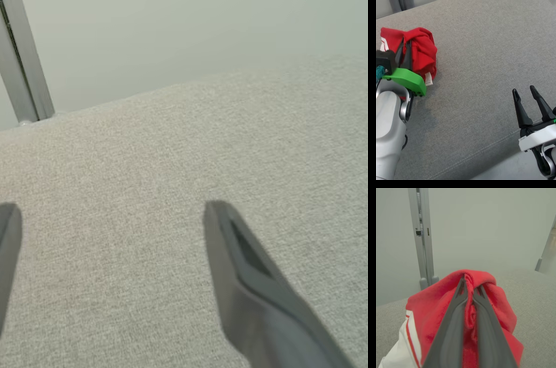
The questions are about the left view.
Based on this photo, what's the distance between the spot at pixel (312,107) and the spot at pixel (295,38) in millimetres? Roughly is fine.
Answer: Looks like 490 mm.
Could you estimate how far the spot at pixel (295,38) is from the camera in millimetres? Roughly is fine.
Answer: Its depth is about 870 mm.
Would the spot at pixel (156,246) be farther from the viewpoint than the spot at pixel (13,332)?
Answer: Yep.
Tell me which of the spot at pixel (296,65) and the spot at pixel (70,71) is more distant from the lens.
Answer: The more distant is the spot at pixel (70,71).
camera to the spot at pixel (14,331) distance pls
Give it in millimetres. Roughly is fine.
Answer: Its depth is about 247 mm.
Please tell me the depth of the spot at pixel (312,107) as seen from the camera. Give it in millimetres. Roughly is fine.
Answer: 427 mm, roughly.
